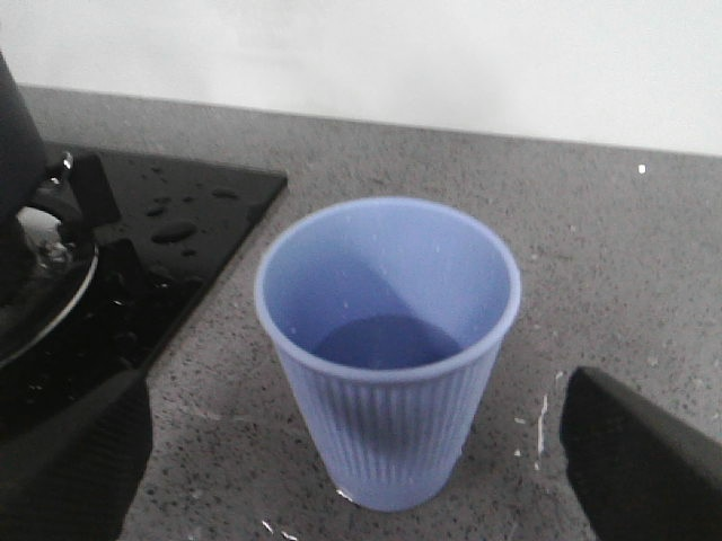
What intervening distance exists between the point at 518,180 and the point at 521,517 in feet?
0.81

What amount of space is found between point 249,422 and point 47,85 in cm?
45.6

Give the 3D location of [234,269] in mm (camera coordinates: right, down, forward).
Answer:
(-81, 7, 340)

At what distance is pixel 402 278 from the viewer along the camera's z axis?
217mm

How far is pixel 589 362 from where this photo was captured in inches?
10.93

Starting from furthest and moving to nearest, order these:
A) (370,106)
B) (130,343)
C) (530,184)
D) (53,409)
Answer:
1. (370,106)
2. (530,184)
3. (130,343)
4. (53,409)

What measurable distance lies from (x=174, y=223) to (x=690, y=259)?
1.064 ft

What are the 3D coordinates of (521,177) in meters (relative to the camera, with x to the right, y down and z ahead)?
(0.114, -0.059, 0.404)

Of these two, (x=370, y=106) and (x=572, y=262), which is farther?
(x=370, y=106)

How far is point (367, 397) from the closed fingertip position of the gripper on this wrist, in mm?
38

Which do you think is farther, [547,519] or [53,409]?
[53,409]

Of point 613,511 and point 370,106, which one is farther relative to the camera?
point 370,106

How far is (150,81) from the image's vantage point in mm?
511

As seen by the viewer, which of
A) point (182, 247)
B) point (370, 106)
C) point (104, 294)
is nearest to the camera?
point (104, 294)

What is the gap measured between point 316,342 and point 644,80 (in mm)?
321

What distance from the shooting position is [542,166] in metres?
0.41

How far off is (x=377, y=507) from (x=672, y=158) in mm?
344

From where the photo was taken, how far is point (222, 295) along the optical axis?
12.73 inches

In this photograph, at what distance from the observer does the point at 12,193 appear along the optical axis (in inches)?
10.59

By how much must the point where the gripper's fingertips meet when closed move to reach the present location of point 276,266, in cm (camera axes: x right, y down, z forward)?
(-3.0, -2.9, 6.8)

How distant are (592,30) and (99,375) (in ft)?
1.22

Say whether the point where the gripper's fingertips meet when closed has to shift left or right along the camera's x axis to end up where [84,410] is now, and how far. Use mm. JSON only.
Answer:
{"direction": "left", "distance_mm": 48}

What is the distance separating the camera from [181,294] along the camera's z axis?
315 mm

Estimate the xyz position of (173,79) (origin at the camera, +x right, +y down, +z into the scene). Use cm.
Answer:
(-17.4, -16.2, 50.3)

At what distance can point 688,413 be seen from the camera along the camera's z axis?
0.835 feet

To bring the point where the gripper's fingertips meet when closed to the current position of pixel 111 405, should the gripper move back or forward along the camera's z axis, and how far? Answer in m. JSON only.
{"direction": "back", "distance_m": 0.021}

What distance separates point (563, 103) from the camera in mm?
420
